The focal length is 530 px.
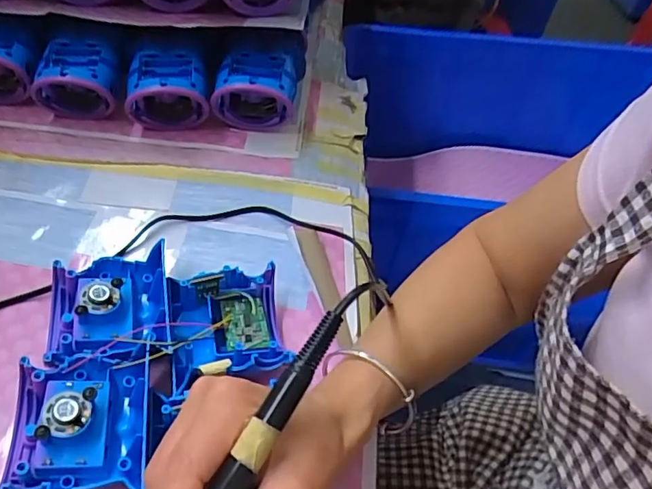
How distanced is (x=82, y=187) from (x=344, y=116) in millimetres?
295

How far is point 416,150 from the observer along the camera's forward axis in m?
1.167

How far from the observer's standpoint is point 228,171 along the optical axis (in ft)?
1.628

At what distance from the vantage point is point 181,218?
441mm

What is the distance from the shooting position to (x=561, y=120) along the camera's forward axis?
3.818 feet

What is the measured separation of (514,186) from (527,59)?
0.822 ft

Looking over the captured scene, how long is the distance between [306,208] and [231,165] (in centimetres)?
9.1

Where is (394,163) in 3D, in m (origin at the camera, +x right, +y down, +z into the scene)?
(0.140, -0.172, 1.171)

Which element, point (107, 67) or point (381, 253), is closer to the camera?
point (107, 67)

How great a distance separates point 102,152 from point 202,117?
0.348ft

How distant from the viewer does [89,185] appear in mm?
459

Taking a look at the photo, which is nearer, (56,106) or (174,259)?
(174,259)

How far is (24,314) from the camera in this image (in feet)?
1.185

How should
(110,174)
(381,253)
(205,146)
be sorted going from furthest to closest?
(381,253)
(205,146)
(110,174)

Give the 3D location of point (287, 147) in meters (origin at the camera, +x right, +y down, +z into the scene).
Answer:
(-0.042, -0.099, 0.547)

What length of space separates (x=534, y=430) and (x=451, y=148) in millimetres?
766

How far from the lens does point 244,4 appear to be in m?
0.528

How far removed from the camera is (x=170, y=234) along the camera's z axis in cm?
43.1

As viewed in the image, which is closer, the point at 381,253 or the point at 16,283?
the point at 16,283

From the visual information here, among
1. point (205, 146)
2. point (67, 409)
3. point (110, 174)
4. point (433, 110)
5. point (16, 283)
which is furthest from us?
point (433, 110)

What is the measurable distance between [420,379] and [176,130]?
35.7 cm

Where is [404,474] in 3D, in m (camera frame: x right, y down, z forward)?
(0.068, 0.207, 0.486)

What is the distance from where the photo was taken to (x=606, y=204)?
0.971 ft
